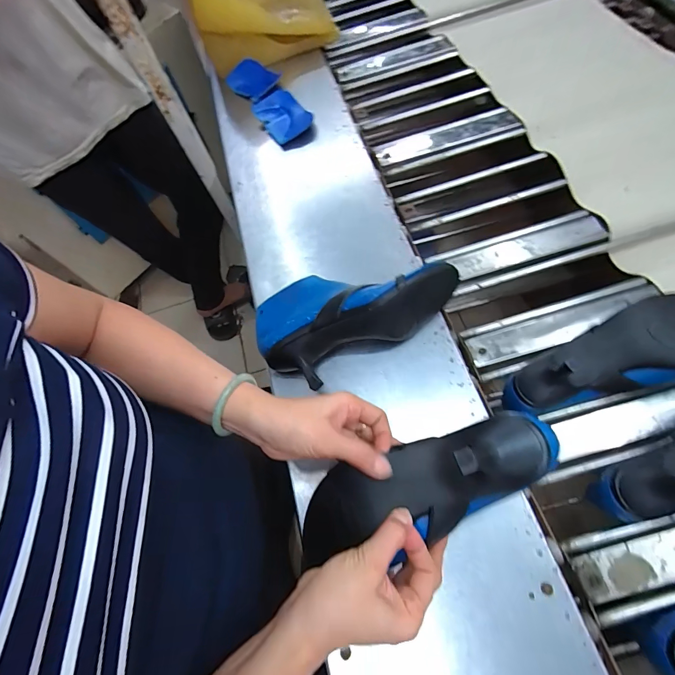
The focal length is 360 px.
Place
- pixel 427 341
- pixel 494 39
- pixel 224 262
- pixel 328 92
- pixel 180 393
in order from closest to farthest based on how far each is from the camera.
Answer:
pixel 180 393
pixel 427 341
pixel 328 92
pixel 494 39
pixel 224 262

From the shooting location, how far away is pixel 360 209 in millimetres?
553

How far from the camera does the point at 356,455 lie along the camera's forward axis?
29.3cm

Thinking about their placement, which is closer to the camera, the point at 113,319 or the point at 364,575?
the point at 364,575

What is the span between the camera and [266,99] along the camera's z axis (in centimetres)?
66.6

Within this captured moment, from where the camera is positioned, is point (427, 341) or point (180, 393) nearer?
point (180, 393)

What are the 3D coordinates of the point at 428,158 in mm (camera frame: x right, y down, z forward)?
(162, -320, 636)

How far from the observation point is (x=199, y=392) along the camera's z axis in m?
0.316

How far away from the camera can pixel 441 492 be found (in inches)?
11.45

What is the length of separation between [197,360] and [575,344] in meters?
0.423

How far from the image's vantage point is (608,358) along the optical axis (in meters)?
0.402

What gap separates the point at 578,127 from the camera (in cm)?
63.9

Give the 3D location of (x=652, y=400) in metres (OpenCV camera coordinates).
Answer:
(0.473, 0.095, 0.534)

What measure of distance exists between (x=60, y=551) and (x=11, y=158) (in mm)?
815

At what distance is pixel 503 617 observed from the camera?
33.9cm

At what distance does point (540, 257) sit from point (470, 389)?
0.835 ft

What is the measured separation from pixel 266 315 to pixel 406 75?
0.630 meters

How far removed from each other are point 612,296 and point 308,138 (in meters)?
0.542

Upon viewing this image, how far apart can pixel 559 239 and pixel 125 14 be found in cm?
67.3

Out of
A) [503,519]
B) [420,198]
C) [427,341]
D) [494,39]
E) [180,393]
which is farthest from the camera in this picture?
[494,39]

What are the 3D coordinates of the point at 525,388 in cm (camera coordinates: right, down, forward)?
(22.0, 6.0, 41.8)

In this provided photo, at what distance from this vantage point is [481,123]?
2.146 ft
